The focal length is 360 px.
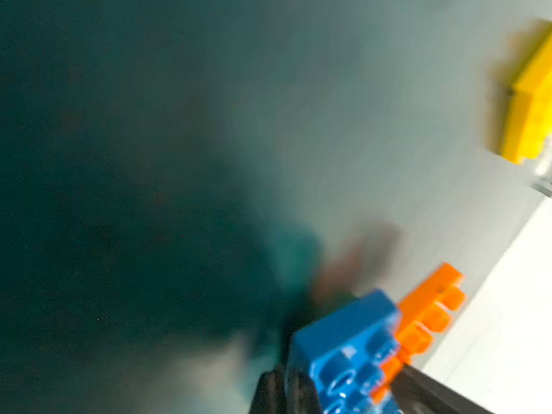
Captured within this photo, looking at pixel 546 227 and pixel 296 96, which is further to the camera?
pixel 546 227

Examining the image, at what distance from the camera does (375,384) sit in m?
0.118

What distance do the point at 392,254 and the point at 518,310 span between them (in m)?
0.721

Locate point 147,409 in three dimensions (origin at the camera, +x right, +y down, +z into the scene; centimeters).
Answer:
(-2.6, 3.9, 7.7)

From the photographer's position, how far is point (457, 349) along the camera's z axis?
711 mm

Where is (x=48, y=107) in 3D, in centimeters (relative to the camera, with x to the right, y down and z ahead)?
(-2.3, -0.9, 3.7)

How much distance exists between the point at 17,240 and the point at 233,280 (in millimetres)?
40

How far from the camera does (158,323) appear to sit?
2.58 inches

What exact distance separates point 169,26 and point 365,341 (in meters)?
0.093

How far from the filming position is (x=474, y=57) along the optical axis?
10.4 centimetres

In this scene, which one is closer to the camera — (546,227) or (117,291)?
(117,291)

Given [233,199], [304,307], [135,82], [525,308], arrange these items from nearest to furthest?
1. [135,82]
2. [233,199]
3. [304,307]
4. [525,308]

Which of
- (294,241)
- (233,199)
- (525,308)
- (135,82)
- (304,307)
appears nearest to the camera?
(135,82)

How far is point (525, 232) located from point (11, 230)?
891 mm

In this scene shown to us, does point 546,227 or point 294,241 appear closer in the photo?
point 294,241

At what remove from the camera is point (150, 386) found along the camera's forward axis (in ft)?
0.242

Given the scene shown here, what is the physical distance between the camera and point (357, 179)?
0.295 ft

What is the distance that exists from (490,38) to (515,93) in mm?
54

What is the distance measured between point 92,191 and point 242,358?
66mm

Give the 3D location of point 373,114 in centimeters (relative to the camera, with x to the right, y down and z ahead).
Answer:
(2.2, -1.9, 7.9)

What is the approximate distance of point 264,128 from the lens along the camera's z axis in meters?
0.058

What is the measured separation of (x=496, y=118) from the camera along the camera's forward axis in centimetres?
15.5

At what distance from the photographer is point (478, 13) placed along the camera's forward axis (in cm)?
9.2
